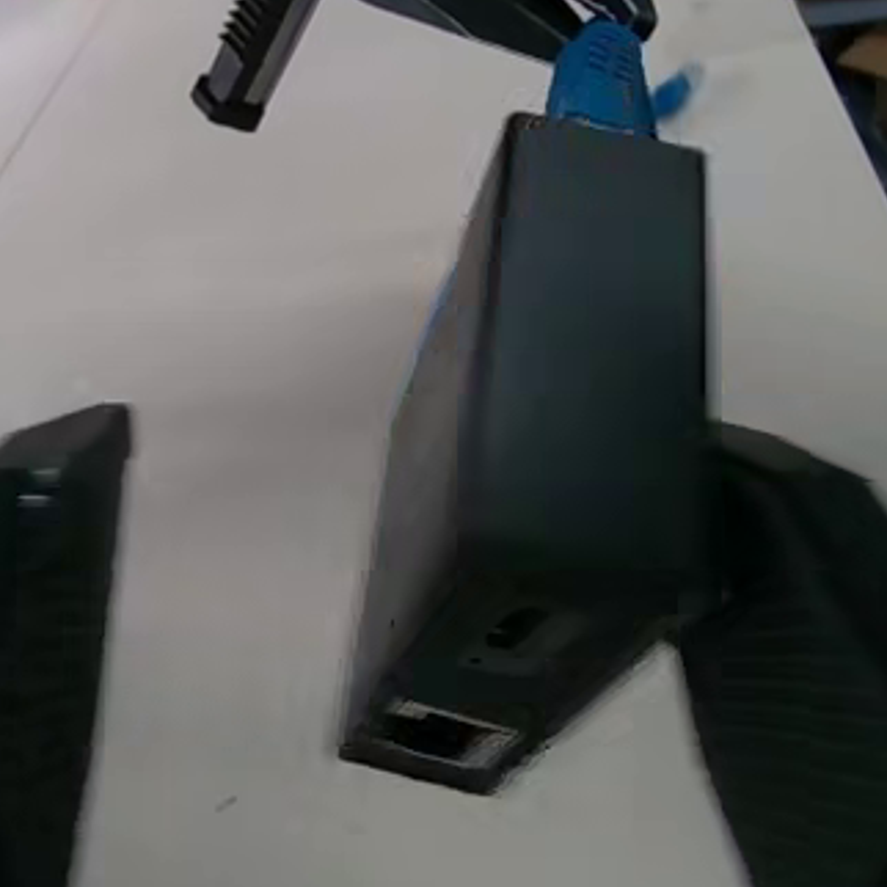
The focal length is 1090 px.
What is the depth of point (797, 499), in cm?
7.7
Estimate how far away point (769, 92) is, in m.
0.393
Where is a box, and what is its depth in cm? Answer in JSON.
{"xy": [546, 422], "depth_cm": 8.1}
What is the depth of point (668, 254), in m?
0.090
